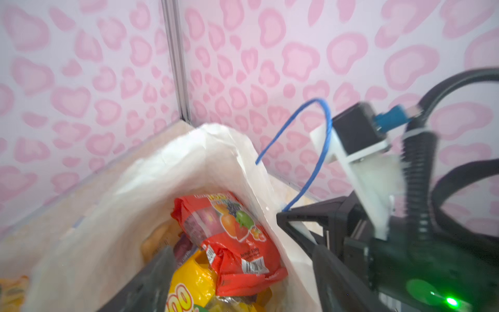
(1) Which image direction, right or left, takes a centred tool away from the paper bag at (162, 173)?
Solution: right
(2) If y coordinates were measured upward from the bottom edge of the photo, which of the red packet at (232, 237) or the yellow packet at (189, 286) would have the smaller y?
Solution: the yellow packet
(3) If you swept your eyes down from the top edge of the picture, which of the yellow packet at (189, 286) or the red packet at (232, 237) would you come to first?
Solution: the red packet
